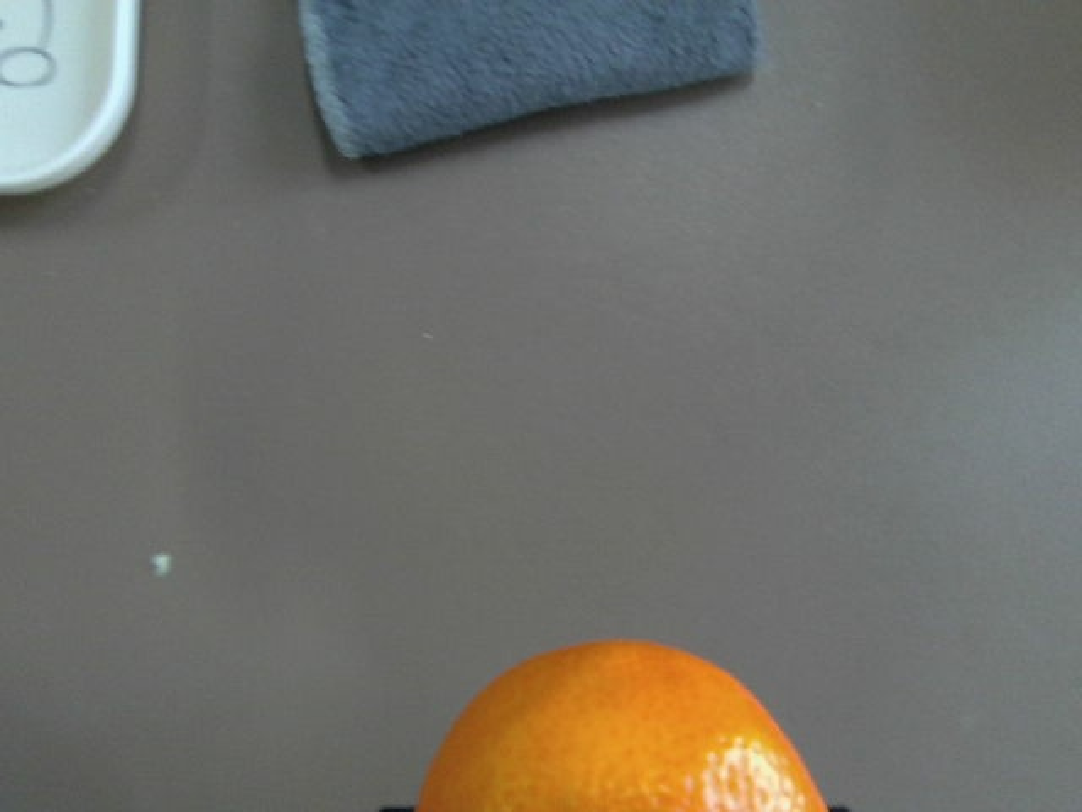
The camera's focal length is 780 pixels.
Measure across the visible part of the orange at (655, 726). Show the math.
Real span ≈ 5.9 cm
Opposite edges: (453, 726), (778, 726)
Apparent span = 778 − 453 = 325 px
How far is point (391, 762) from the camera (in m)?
0.216
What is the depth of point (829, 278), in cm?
22.4
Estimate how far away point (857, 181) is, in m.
0.226
